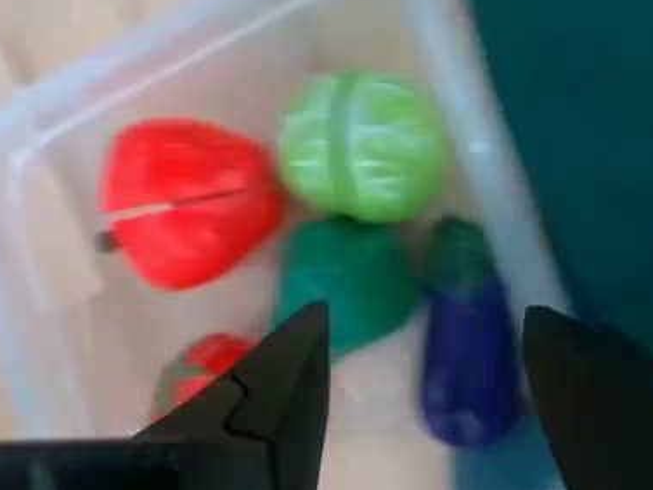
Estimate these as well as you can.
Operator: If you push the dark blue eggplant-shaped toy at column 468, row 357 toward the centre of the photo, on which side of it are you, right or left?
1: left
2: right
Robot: 2
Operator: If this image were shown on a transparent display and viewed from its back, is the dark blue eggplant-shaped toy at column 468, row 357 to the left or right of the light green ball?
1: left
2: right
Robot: 1
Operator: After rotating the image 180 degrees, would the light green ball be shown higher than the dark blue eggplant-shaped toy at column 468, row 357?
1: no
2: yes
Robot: 1
